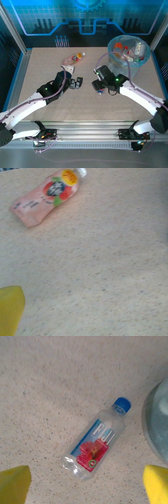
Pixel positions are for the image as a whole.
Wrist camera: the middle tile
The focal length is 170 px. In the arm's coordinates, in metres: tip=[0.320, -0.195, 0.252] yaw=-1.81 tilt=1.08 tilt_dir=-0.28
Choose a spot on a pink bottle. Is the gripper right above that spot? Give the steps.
Pink bottle: at (46, 197)
Where the gripper would land: (99, 334)
Gap right in the picture ≈ -0.129 m
Gap up in the picture ≈ 0.262 m
Picture right, in the arm's axes = (cos(yaw), sin(yaw)) = (cos(-1.81), sin(-1.81)) = (-0.237, -0.972)
Picture up, in the arm's axes = (-sin(yaw), cos(yaw)) = (0.972, -0.237)
Move = gap right × picture right + gap up × picture up = -0.129 × (-0.237, -0.972) + 0.262 × (0.972, -0.237) = (0.285, 0.063) m
Target = tip + move = (0.320, -0.195) + (0.285, 0.063) = (0.605, -0.132) m
Length of the move = √(0.285² + 0.063²) = 0.292 m
Lined up (within 0.02 m)? 0.292 ≥ 0.02, so no
